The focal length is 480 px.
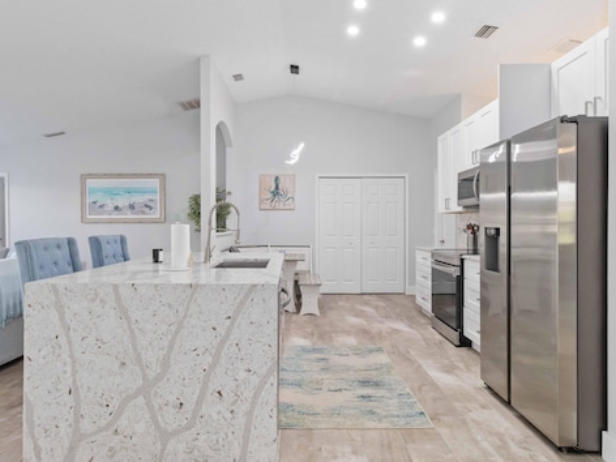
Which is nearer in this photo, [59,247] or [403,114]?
[59,247]

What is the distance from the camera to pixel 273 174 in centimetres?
796

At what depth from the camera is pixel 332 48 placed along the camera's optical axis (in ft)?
19.0

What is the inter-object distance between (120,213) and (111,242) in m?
3.93

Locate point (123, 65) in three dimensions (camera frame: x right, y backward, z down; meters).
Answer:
(-2.14, -5.48, -1.91)

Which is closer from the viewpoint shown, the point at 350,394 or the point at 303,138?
the point at 350,394

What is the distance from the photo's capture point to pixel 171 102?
7157 millimetres

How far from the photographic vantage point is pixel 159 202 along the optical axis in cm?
793

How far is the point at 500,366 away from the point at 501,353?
0.09 metres

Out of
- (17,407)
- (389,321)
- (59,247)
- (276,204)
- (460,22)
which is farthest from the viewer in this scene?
(276,204)

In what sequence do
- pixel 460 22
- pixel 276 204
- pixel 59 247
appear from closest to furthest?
pixel 59 247
pixel 460 22
pixel 276 204

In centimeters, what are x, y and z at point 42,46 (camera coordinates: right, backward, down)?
(-263, -466, -183)

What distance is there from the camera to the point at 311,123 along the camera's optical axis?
316 inches

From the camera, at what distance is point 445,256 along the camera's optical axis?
4899 millimetres

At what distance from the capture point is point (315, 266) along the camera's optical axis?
796 centimetres

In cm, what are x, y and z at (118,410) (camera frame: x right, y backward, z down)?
(-86, -211, 81)

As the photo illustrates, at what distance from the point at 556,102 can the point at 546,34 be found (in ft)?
4.49

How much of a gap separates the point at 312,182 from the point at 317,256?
124 centimetres

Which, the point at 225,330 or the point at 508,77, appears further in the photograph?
the point at 508,77

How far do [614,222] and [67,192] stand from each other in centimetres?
790

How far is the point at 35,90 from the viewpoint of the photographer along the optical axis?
228 inches

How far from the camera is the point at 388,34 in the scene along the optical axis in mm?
5169

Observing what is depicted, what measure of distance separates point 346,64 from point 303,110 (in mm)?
1853
